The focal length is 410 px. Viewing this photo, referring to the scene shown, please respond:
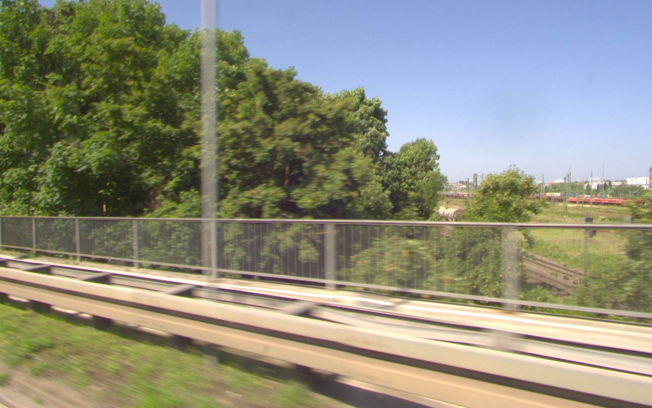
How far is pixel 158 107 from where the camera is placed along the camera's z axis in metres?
13.3

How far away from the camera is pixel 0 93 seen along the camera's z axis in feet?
38.4

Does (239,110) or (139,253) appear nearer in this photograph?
(139,253)

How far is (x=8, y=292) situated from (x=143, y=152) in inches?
381

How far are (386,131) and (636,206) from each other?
110 feet

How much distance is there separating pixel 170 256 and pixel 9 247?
296 inches

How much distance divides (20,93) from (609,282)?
2400 centimetres

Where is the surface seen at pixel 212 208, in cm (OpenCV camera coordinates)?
(-89, 4, 323)

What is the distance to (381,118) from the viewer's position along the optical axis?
1906 inches

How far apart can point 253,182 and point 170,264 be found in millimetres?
3622

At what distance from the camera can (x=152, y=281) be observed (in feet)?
23.9

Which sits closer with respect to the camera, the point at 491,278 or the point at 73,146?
the point at 73,146

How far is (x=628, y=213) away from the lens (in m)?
16.6

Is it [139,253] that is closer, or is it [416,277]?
[139,253]

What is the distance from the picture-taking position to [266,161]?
11.4 m

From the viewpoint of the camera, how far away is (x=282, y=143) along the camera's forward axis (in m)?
10.7

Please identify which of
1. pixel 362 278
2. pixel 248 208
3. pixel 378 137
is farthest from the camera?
pixel 378 137

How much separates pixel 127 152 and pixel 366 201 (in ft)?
42.3

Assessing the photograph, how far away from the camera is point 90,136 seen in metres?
11.6

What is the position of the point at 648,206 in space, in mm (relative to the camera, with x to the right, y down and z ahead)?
(12076, 82, 15460)

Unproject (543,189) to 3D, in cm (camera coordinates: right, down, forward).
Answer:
(1699, -112, 3230)

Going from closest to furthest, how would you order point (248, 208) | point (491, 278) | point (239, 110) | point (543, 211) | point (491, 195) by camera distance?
point (248, 208) < point (239, 110) < point (491, 278) < point (543, 211) < point (491, 195)

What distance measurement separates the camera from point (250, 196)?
34.0ft
